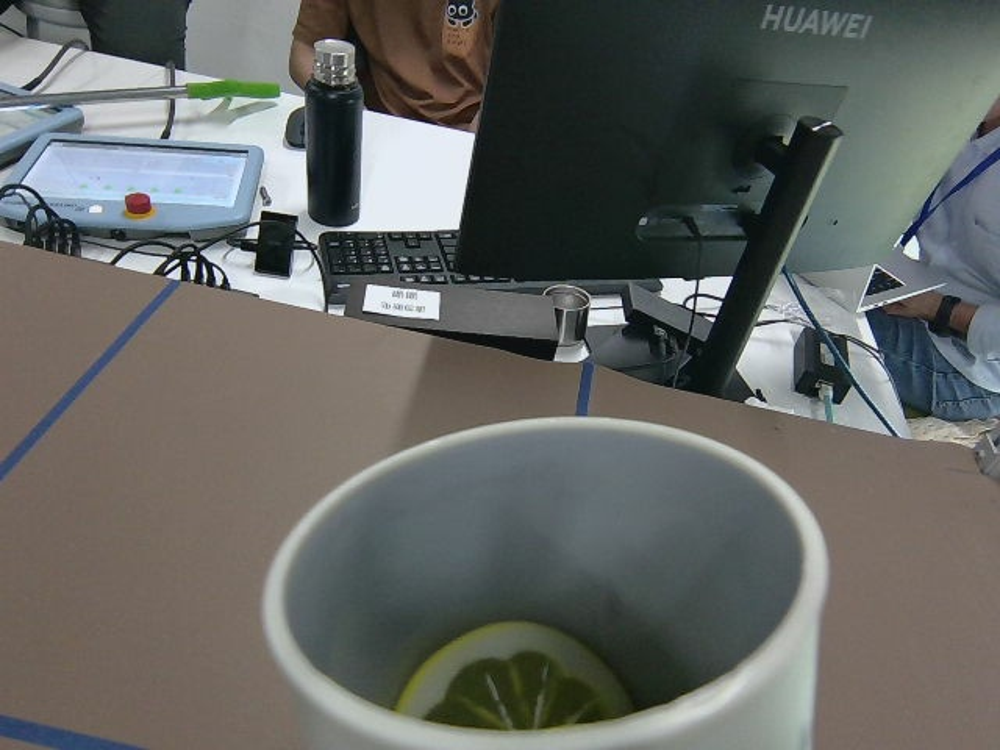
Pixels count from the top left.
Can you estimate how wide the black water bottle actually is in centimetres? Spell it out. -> Seven centimetres
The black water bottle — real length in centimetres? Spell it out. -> Twenty-three centimetres
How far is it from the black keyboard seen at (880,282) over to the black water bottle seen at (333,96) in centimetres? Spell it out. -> Eighty-three centimetres
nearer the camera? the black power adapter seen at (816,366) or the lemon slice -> The lemon slice
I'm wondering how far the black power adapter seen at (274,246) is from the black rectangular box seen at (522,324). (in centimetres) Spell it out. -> Thirty-three centimetres
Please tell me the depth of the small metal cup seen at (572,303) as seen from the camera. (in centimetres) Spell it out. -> Eighty-five centimetres
